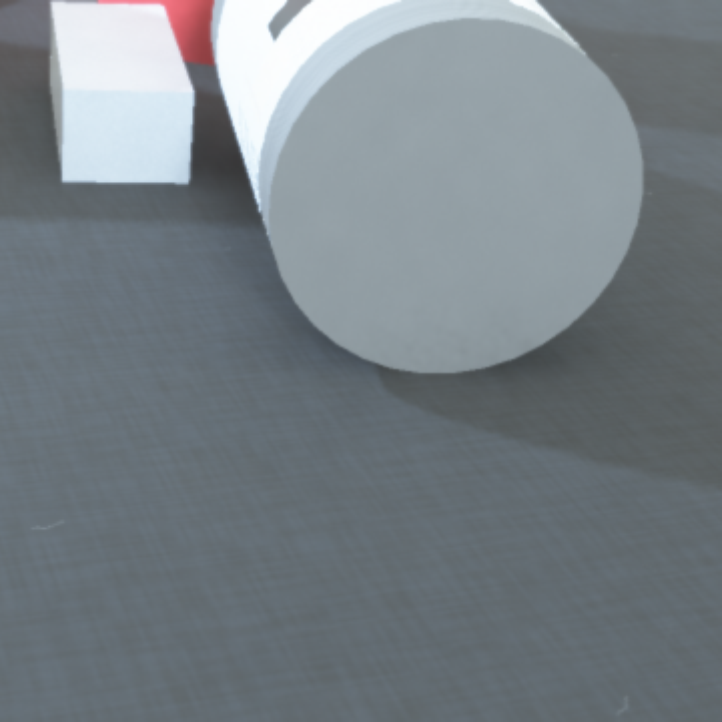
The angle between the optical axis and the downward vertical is 63 degrees.
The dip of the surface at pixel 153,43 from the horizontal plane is 0 degrees.
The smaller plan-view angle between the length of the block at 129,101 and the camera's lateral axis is 78 degrees.
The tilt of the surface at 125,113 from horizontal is 90 degrees.
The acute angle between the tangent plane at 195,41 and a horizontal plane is 90 degrees.
